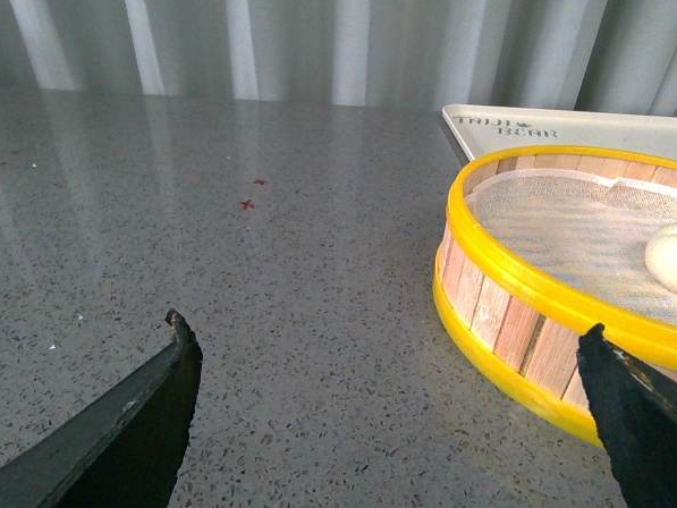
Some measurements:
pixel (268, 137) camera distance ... 541 millimetres
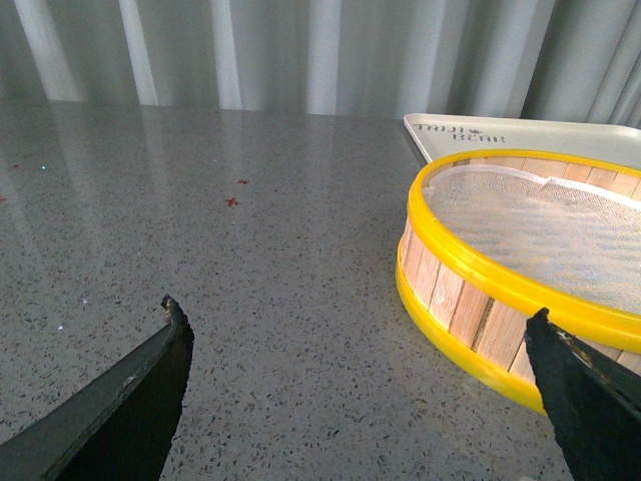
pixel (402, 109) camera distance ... 694 millimetres
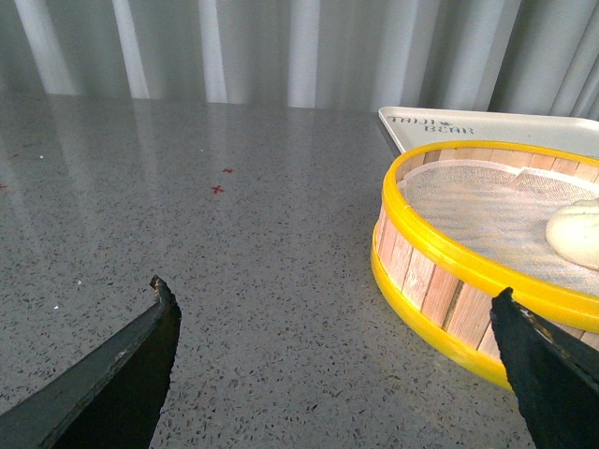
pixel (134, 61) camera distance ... 635 millimetres
